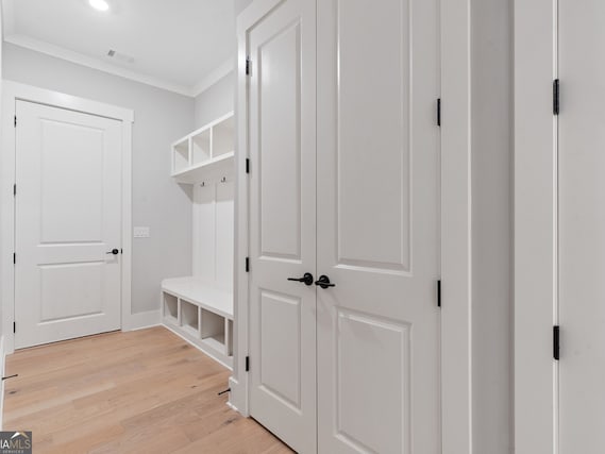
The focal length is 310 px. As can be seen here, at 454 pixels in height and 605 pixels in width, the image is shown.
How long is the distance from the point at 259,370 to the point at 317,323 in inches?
24.1

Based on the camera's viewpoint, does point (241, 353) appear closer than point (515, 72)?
No

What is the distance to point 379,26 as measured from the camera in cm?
126

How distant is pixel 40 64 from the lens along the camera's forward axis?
306 cm

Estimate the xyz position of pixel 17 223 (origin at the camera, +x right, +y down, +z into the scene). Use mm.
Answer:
(-2660, -30, 2949)

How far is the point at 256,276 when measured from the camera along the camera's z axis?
75.1 inches

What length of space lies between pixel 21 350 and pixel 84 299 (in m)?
0.63

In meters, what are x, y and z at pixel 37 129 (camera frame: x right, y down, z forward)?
(-2.56, -0.95, 3.06)

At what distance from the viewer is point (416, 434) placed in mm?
1152

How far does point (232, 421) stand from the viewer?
1.90 m

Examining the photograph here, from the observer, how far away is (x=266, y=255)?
6.08ft

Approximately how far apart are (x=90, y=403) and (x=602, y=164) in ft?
9.41

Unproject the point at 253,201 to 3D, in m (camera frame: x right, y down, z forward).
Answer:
(-0.30, -0.16, 1.94)

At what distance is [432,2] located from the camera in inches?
43.1

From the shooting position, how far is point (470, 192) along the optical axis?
102cm

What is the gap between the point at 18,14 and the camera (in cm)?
264

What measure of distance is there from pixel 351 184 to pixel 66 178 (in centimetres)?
320

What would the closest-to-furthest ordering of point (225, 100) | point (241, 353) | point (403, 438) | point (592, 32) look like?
point (592, 32) → point (403, 438) → point (241, 353) → point (225, 100)

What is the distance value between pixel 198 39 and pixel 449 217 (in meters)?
2.98

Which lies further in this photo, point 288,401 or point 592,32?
point 288,401

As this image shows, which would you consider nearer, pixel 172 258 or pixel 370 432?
pixel 370 432

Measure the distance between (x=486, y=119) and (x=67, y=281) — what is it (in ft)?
12.6

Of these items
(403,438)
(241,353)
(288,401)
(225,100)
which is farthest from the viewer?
(225,100)
